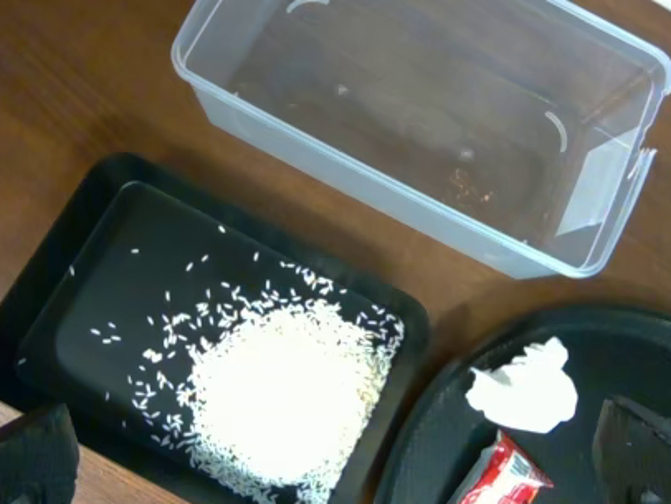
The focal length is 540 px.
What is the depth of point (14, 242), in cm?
40.4
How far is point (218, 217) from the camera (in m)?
0.42
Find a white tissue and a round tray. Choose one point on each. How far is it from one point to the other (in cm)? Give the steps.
White tissue: at (524, 394), depth ≈ 38.0 cm
Round tray: at (642, 359), depth ≈ 43.2 cm
Gap in the image plane ≈ 11.4 cm
Depth gap = 43.2 - 38.0 = 5.2 cm
Total distance = sqrt(gap in the image plane^2 + depth gap^2) = sqrt(11.4^2 + 5.2^2) = 12.5 cm
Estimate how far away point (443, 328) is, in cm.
42.4
